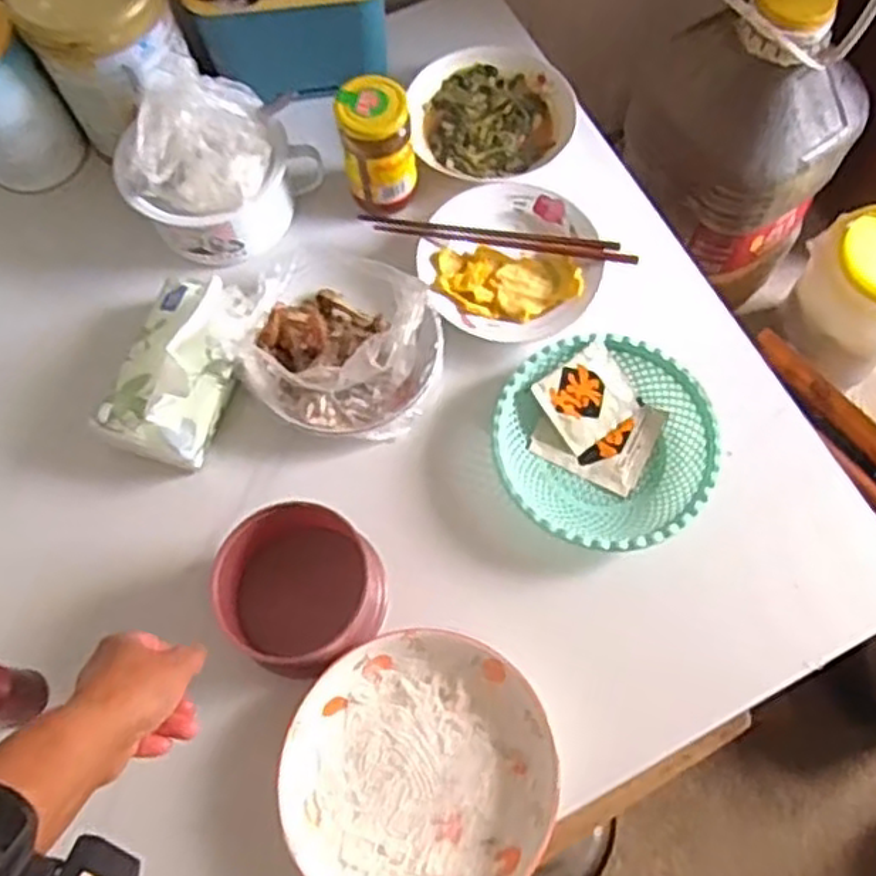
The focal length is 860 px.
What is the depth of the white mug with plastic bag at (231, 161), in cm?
78.1
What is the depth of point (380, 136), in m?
0.753
